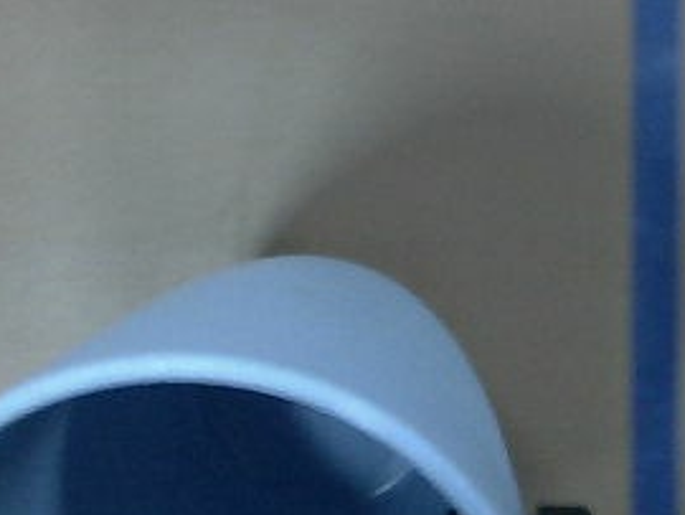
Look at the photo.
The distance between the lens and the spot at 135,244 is 254 millimeters.
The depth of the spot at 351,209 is 246 millimeters.
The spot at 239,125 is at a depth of 246 millimeters.
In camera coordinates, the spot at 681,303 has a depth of 239 millimeters.
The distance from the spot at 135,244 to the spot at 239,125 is 34 millimeters.
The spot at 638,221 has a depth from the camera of 237 millimeters.
